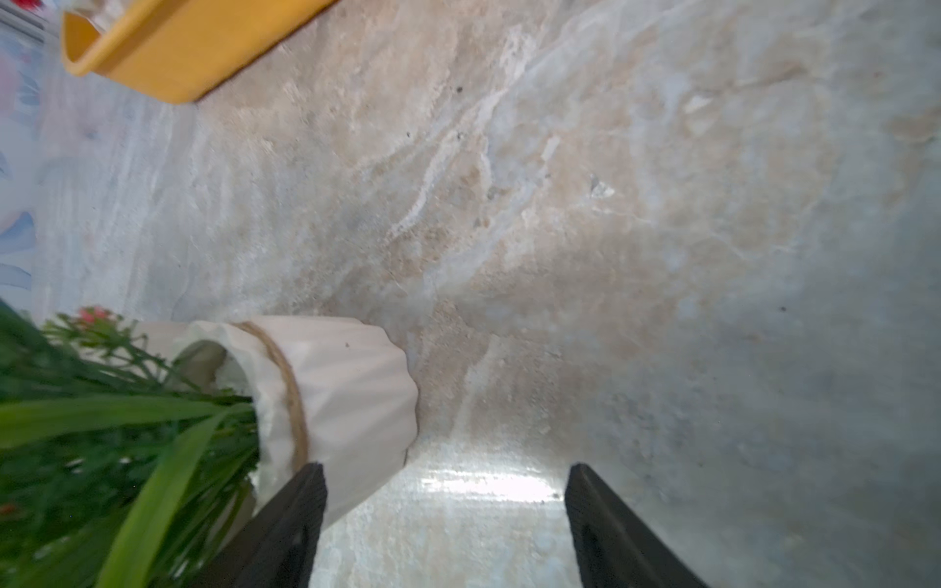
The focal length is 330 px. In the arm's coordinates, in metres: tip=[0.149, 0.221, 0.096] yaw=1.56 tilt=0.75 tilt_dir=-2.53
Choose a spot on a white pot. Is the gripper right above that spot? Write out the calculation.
White pot: at (358, 388)
Spot straight below the gripper: (528, 422)
Offset right in the image ≈ -0.066 m
Offset up in the image ≈ 0.016 m
Image right, in the arm's axes = (cos(yaw), sin(yaw)) = (cos(1.56), sin(1.56)) = (0.011, 1.000)
Image up, in the arm's axes = (-sin(yaw), cos(yaw)) = (-1.000, 0.011)
Move = offset right · image right + offset up · image up = -0.066 · (0.011, 1.000) + 0.016 · (-1.000, 0.011) = (-0.017, -0.066) m
New position = tip + move = (0.149, 0.221) + (-0.017, -0.066) = (0.132, 0.155) m
Length of the move = √((-0.017)² + (-0.066)²) = 0.068 m
Lined up (within 0.02 m)? 0.068 ≥ 0.02, so no
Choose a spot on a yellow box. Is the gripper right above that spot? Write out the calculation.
Yellow box: at (174, 45)
Spot straight below the gripper: (528, 422)
Offset right in the image ≈ -0.235 m
Offset up in the image ≈ 0.233 m
Image right, in the arm's axes = (cos(yaw), sin(yaw)) = (cos(1.56), sin(1.56)) = (0.011, 1.000)
Image up, in the arm's axes = (-sin(yaw), cos(yaw)) = (-1.000, 0.011)
Move = offset right · image right + offset up · image up = -0.235 · (0.011, 1.000) + 0.233 · (-1.000, 0.011) = (-0.236, -0.232) m
New position = tip + move = (0.149, 0.221) + (-0.236, -0.232) = (-0.087, -0.011) m
Length of the move = √((-0.236)² + (-0.232)²) = 0.331 m
Lined up (within 0.02 m)? 0.331 ≥ 0.02, so no
